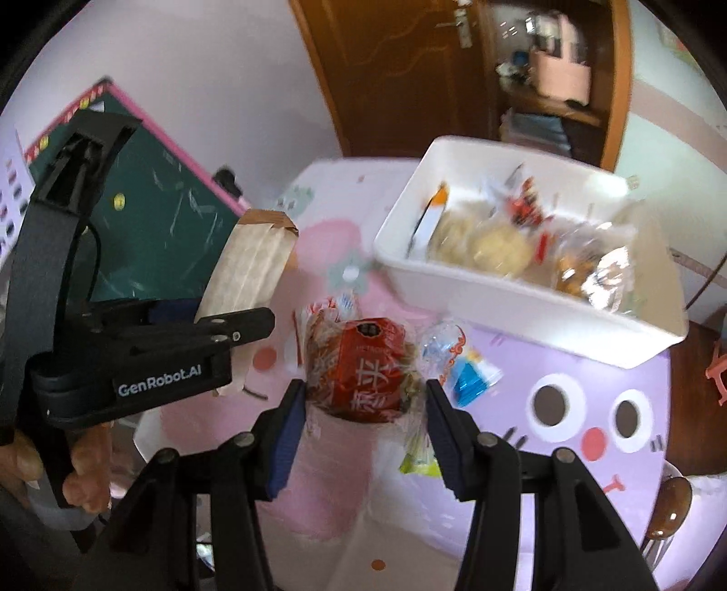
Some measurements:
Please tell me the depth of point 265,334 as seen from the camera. 15.6 cm
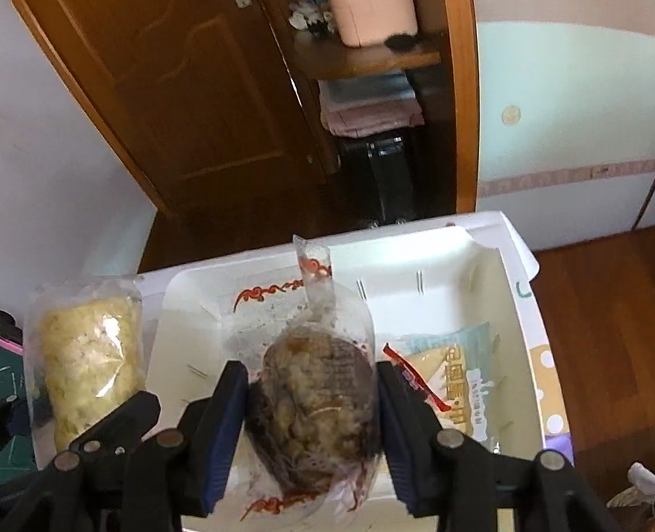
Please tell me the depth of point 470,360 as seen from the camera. 27.8 cm
